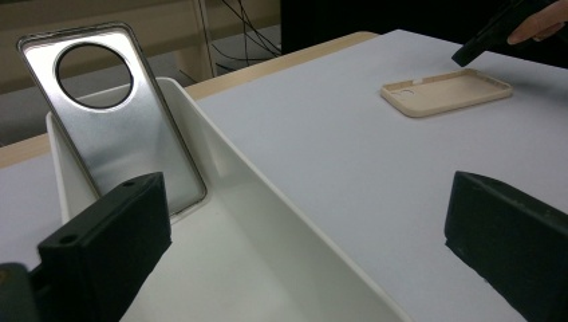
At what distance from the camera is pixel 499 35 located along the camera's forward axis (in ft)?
1.230

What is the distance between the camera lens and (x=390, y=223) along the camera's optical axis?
24.4cm

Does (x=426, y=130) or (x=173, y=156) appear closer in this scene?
(x=173, y=156)

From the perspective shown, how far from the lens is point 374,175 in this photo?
0.950 feet

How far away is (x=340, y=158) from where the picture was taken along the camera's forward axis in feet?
1.020

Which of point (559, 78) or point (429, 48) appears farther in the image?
point (429, 48)

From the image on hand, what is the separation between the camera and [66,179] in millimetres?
167

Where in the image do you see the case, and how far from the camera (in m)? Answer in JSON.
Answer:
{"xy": [445, 91], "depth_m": 0.412}

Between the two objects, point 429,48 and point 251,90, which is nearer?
point 251,90

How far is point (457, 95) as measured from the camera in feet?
1.317

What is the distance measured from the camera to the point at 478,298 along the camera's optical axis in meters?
0.193

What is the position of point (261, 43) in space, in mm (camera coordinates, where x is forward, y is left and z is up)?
(1957, 139, 790)

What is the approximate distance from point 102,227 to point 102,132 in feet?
0.661

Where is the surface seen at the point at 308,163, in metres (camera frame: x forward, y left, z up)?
(0.307, -0.028, -0.003)

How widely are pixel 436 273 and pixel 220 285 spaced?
0.510 ft

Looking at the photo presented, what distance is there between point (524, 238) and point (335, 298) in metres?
0.094

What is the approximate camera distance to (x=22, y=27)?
116.3 centimetres

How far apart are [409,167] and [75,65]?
61.55 inches
